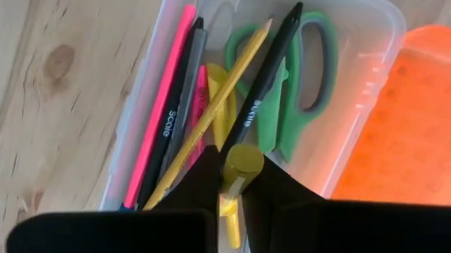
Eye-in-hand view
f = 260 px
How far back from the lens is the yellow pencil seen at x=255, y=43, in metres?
0.161

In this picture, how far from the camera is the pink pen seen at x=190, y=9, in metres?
0.164

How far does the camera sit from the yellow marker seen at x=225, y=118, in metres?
0.170

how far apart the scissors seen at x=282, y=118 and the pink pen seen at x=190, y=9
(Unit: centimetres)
9.5

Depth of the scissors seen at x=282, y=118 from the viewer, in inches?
6.8

